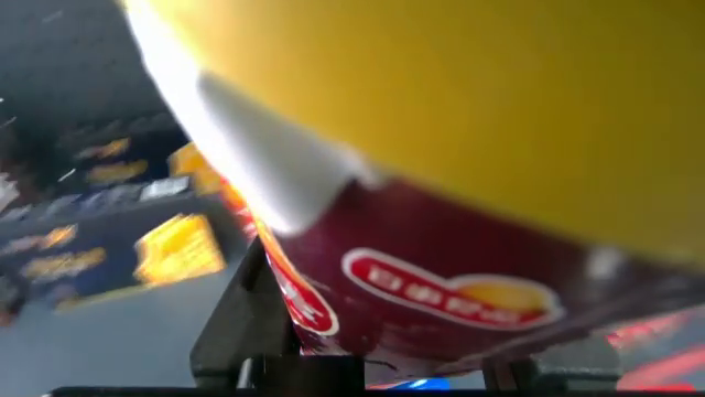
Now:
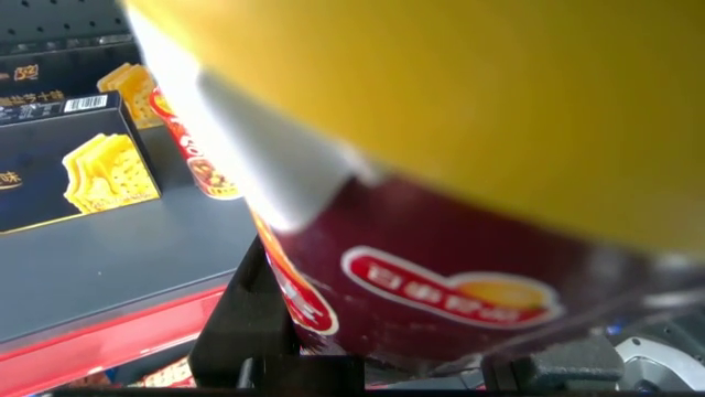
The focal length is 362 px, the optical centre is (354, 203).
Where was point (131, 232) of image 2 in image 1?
[197, 304]
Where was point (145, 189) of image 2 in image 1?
[212, 261]
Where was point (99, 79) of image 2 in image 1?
[179, 151]
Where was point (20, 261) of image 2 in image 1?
[98, 329]
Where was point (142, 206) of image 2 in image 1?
[208, 277]
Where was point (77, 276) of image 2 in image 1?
[146, 349]
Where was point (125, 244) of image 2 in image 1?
[190, 318]
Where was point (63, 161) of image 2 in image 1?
[143, 238]
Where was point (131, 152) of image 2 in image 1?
[201, 232]
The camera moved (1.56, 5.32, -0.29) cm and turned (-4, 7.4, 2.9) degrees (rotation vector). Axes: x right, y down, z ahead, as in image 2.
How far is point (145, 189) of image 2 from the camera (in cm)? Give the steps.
Same point in image 1: (212, 261)
Lens distortion: small
Corrected for the turn = (212, 261) rotated by (4, -7.4, -2.9) degrees = (159, 247)
Disparity in y = 247 - 189 = 58 px
Pixels from centre = 247 - 203 = 44 px
Depth = (focal length * move down - pixels from centre * move ahead) / disparity = (362 * 5.32 - 44 * (-0.29)) / 58 = (1925.84 - (-12.76)) / 58 = 1938.6 / 58 = 33.4 cm
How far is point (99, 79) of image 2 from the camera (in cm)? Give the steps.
Same point in image 1: (179, 151)
Lens distortion: small
Corrected for the turn = (179, 151) rotated by (4, -7.4, -2.9) degrees = (111, 131)
Disparity in y = 131 - 79 = 52 px
Pixels from centre = 131 - 203 = -72 px
Depth = (focal length * move down - pixels from centre * move ahead) / disparity = (362 * 5.32 - (-72) * (-0.29)) / 52 = (1925.84 - 20.88) / 52 = 1904.96 / 52 = 36.6 cm
